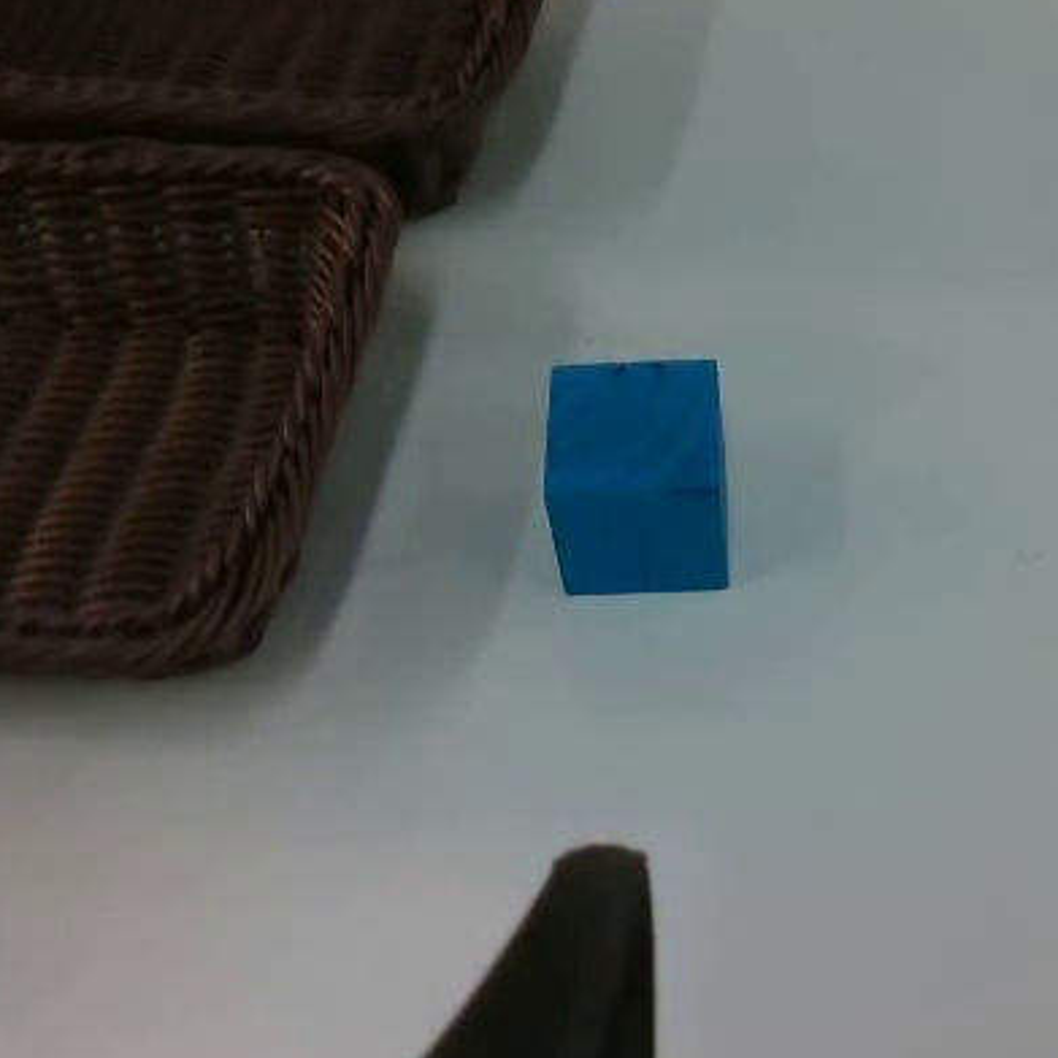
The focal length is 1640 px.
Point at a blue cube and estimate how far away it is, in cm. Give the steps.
Position in the image: (637, 428)
Edge pixels: (630, 363), (639, 590)
Size in pixels = √((639 - 630)² + (590 - 363)²) = 227 px
Actual size ≈ 6.6 cm
Depth = focal length · actual size / size in pixels = 1640 · 6.6 / 227 = 47.7 cm
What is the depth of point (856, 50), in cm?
65.0
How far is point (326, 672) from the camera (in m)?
0.473
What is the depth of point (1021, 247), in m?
0.573
